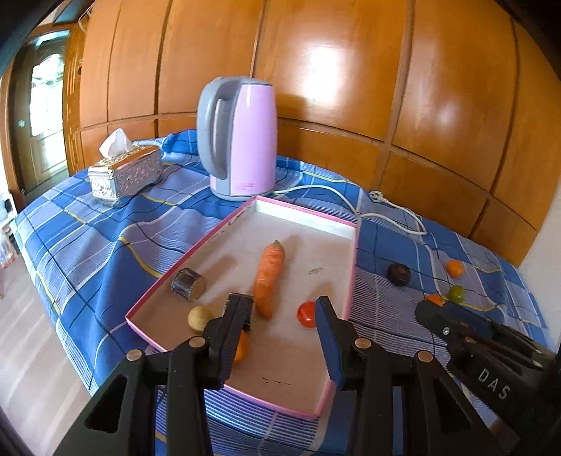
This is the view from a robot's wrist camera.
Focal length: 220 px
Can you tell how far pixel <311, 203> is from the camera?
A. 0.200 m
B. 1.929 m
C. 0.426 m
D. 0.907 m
C

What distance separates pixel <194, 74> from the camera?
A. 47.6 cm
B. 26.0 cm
A

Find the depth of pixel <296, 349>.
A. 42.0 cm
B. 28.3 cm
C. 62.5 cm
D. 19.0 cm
D

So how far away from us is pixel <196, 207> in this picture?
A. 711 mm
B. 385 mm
B

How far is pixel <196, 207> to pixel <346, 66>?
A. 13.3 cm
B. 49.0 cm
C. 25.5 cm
B

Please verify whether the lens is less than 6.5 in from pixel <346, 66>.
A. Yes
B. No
B

